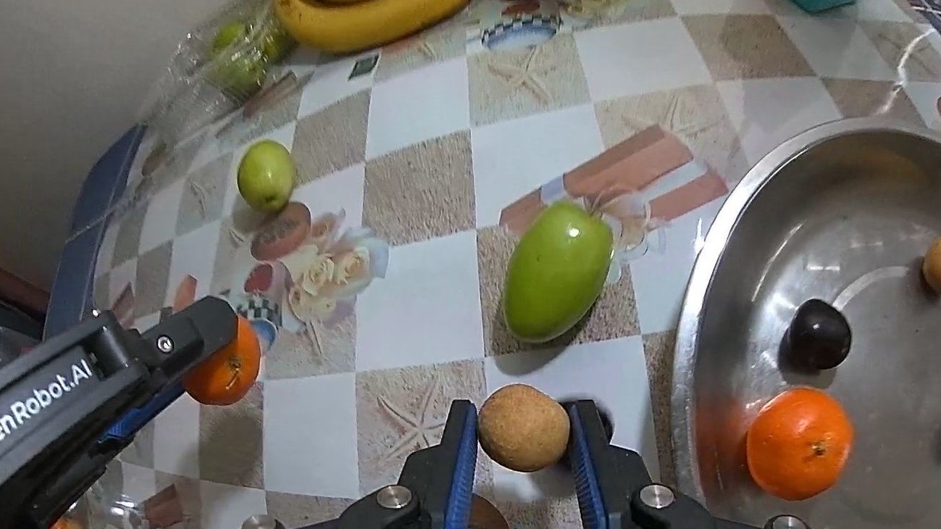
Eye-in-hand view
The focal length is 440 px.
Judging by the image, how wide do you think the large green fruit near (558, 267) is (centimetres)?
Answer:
3.6 centimetres
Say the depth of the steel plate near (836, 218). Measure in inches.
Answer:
6.3 inches
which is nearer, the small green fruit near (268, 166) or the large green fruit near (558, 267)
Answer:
the large green fruit
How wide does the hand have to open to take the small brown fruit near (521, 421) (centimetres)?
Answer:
2.5 centimetres
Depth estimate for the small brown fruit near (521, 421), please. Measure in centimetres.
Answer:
11.2 centimetres
